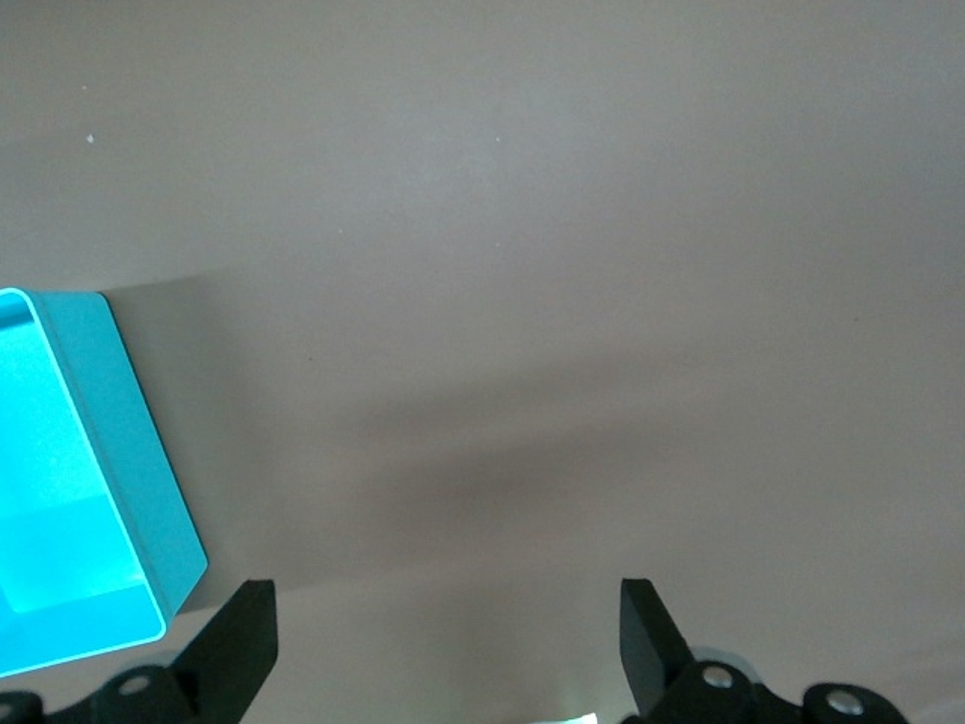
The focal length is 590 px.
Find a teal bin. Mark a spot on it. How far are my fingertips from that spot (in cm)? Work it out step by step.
Where the fingertips would meet: at (450, 589), depth ≈ 16.4 cm
Teal bin: at (101, 554), depth ≈ 61.0 cm
Forward = object depth − fingertip depth = 61.0 − 16.4 = 44.6 cm
Right of the fingertips ≈ -39.5 cm
Down from the fingertips ≈ 13.3 cm
Total distance = √(forward² + right² + down²) = √(44.6² + (-39.5)² + 13.3²) = 61.0 cm
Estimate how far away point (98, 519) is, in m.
0.60
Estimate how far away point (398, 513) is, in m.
0.60
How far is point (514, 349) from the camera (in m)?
0.56
